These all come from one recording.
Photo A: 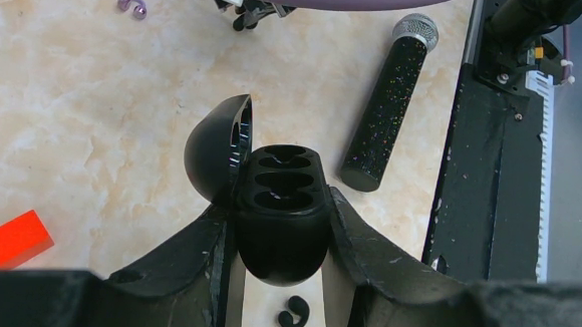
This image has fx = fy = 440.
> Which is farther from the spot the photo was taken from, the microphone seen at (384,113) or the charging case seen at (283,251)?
microphone
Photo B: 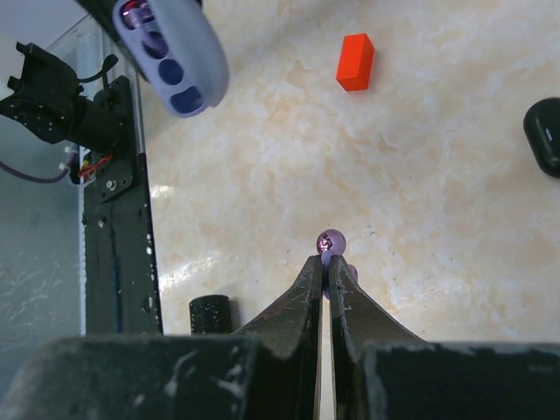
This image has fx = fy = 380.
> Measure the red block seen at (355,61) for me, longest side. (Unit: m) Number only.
0.056
